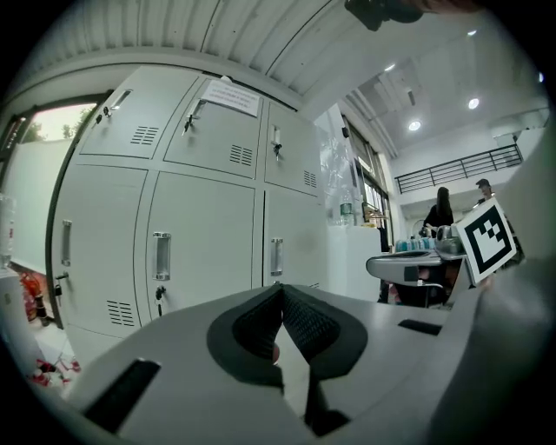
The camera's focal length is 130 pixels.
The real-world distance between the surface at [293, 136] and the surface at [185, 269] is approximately 0.603 metres.
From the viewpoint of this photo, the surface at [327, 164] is 0.696 metres away.
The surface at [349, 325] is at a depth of 0.051 metres.
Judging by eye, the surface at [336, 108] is 2.043 metres from the camera.
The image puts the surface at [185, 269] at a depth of 0.250 metres.
